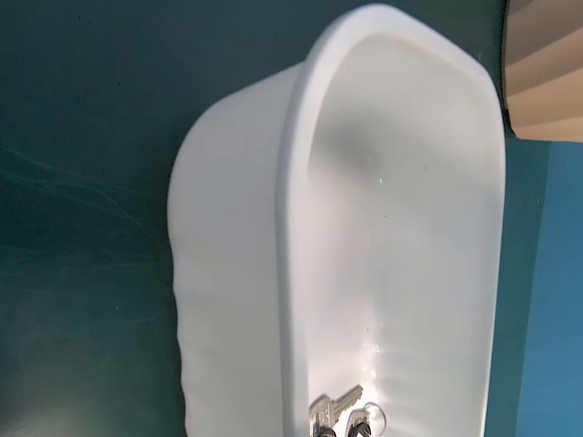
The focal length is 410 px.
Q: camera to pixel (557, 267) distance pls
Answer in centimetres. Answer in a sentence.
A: Measured from the camera, pixel (557, 267) is 58.7 cm away.
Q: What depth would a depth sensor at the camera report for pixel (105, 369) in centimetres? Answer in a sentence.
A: Looking through the camera, pixel (105, 369) is about 12.0 cm away.
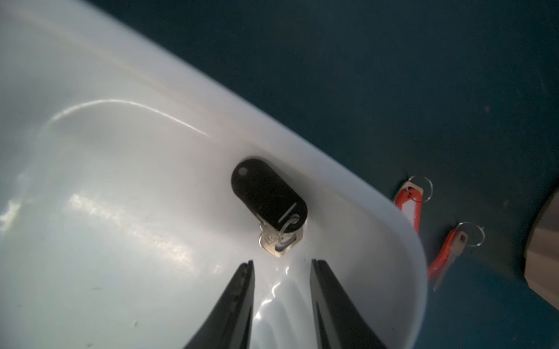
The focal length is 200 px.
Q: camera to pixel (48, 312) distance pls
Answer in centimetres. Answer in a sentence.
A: Measured from the camera, pixel (48, 312) is 9.3 cm away.
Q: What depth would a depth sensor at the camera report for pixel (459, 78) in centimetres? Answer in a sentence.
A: Looking through the camera, pixel (459, 78) is about 13.3 cm away.
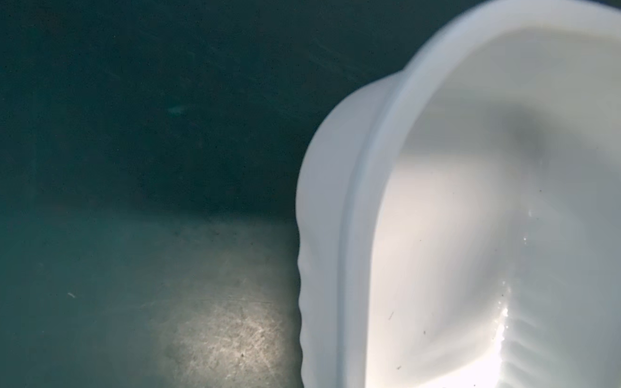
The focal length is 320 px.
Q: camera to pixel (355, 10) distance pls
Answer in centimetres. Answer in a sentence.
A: Measured from the camera, pixel (355, 10) is 14.1 cm away.
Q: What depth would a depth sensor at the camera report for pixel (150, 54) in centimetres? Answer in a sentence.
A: Looking through the camera, pixel (150, 54) is about 13.0 cm away.
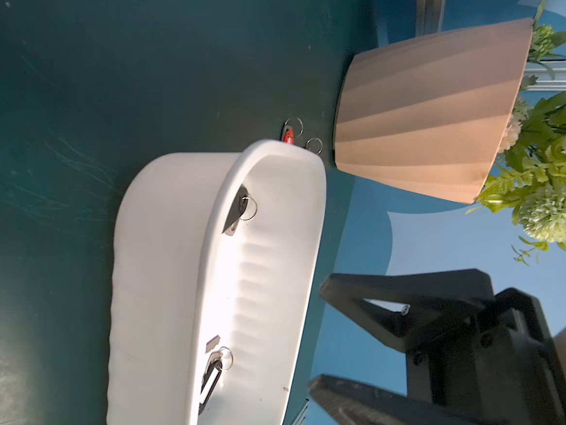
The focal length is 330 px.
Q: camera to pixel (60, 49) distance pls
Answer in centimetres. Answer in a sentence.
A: Measured from the camera, pixel (60, 49) is 11.0 cm away.
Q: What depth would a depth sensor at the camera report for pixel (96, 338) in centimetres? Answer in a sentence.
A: Looking through the camera, pixel (96, 338) is about 14.6 cm away.
